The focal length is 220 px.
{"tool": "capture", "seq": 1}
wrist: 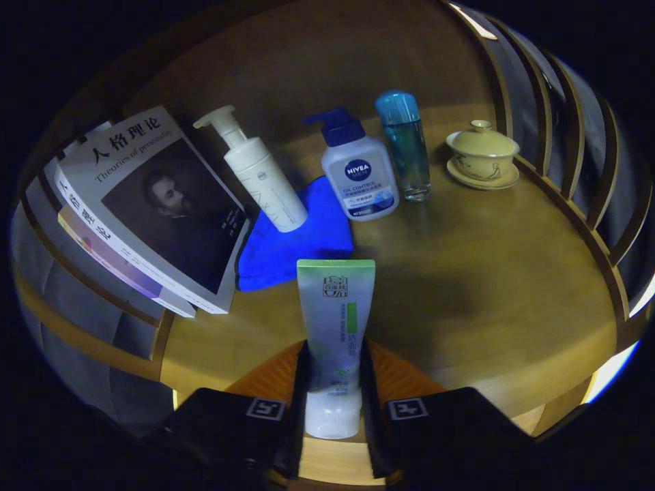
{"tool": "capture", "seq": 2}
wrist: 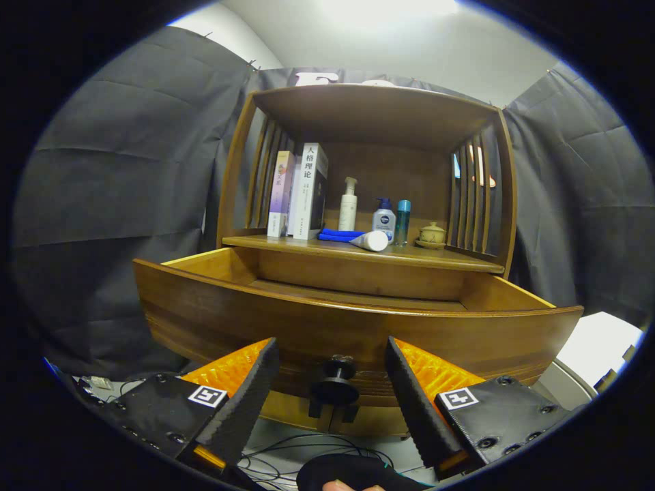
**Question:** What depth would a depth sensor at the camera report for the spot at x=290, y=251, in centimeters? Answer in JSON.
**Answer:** {"value_cm": 36.6}

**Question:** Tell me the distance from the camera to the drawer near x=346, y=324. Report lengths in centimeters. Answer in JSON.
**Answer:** {"value_cm": 15.4}

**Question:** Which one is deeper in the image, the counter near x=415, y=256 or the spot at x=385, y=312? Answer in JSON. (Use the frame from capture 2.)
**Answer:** {"value": "counter near x=415, y=256"}

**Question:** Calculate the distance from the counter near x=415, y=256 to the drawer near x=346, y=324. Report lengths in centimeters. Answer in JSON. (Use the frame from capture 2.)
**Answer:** {"value_cm": 26.3}

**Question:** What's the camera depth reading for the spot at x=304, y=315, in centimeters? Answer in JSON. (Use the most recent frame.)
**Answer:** {"value_cm": 15.9}

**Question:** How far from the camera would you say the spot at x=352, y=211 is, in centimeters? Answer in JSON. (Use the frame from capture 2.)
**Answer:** {"value_cm": 57.9}

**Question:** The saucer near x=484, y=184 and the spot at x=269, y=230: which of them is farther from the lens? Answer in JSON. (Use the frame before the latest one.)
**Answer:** {"value": "spot at x=269, y=230"}

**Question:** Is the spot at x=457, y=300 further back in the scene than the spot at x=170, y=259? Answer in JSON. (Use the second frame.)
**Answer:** {"value": false}

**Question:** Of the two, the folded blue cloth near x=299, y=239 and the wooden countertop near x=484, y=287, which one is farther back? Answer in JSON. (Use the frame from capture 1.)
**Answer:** {"value": "folded blue cloth"}

